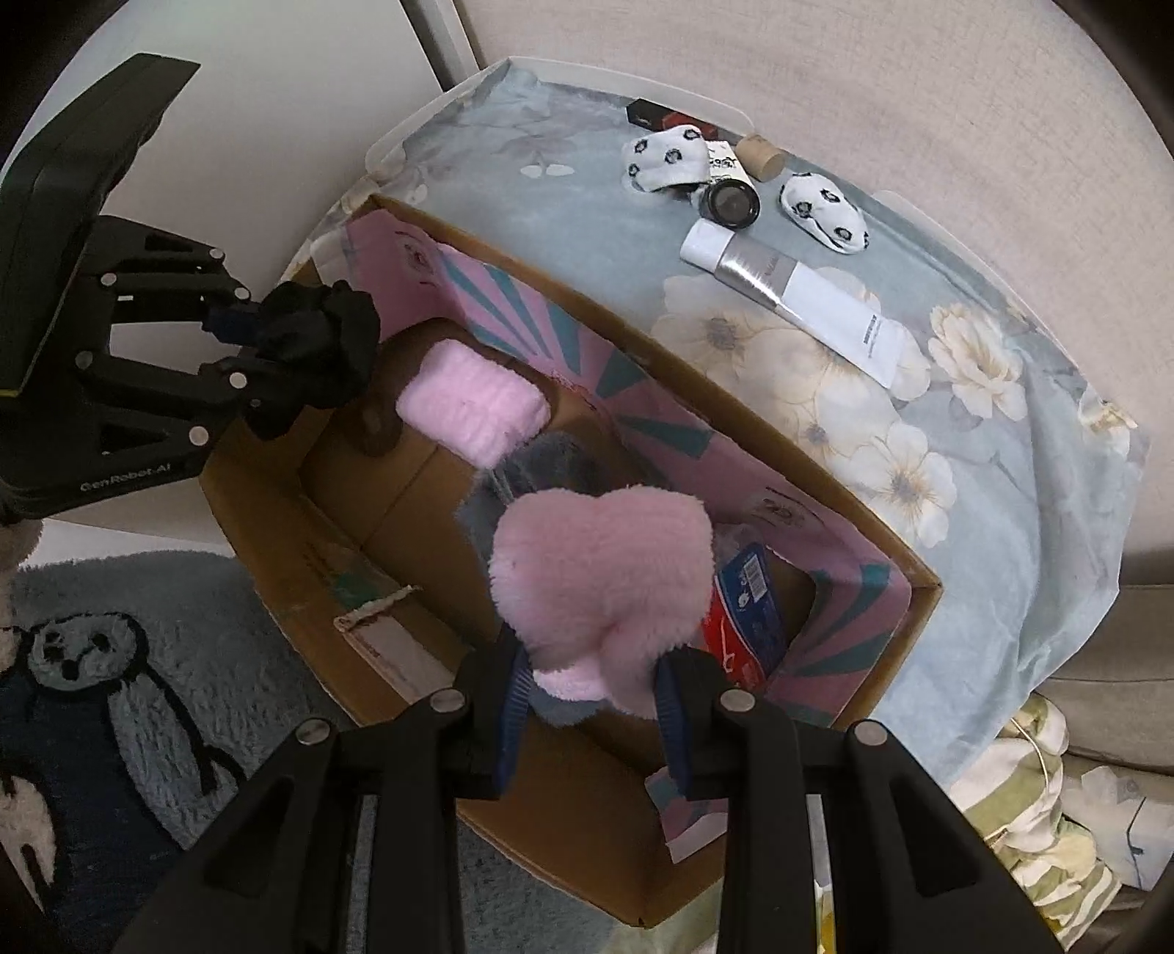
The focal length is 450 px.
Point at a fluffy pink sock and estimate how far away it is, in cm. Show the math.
Pixel: (609, 577)
Opposite edges: (495, 534), (699, 621)
Apparent size = sqrt((699 - 495)^2 + (621 - 534)^2) = 222 px
True size ≈ 5.1 cm
Distance = focal length * true size / apparent size = 450 * 5.1 / 222 = 10.3 cm
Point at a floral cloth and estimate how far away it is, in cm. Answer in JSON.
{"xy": [943, 465], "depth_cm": 21.6}
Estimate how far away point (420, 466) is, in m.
0.27
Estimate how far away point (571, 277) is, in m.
0.27
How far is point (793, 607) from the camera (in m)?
0.21
